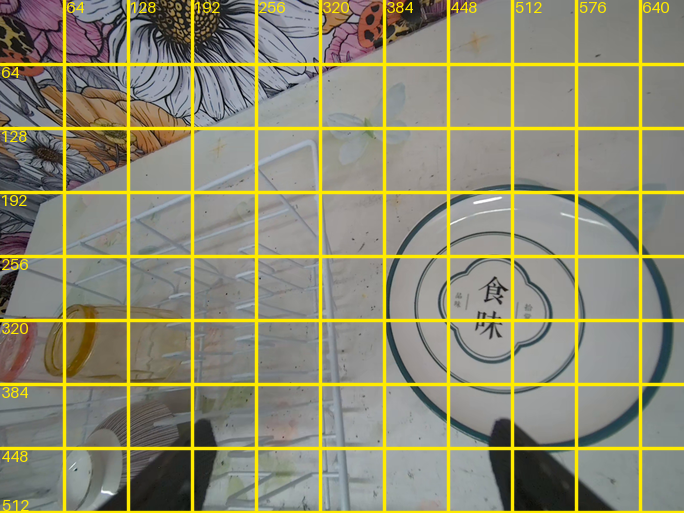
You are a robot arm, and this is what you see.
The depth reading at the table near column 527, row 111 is 0.281 metres.
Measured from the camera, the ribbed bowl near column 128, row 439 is 0.271 metres away.
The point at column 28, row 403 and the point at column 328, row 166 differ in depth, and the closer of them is the point at column 328, row 166.
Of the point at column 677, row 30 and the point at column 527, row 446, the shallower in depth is the point at column 527, row 446.
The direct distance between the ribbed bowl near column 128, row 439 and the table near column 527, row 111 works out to 0.483 metres.
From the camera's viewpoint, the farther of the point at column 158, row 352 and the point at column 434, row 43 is the point at column 434, row 43.
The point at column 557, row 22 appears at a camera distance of 0.298 metres.
